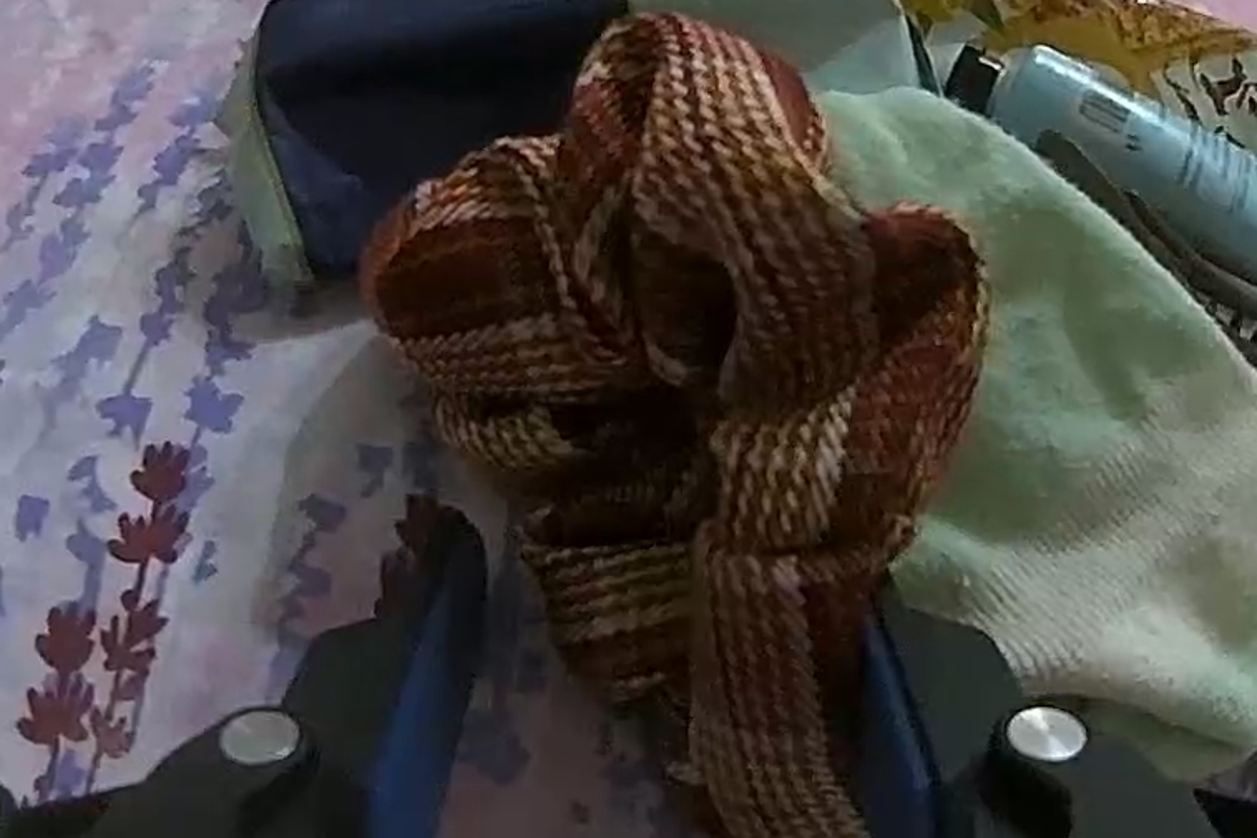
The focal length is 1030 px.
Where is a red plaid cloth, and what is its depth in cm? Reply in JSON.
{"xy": [689, 350], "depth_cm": 10.4}
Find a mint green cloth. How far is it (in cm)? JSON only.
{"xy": [1120, 482], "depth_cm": 13.1}
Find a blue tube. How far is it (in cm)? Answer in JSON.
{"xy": [1203, 186], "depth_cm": 16.6}
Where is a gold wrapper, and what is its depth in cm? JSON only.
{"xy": [1071, 17], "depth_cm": 20.0}
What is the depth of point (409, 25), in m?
0.150
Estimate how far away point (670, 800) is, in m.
0.115
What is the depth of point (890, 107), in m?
0.145
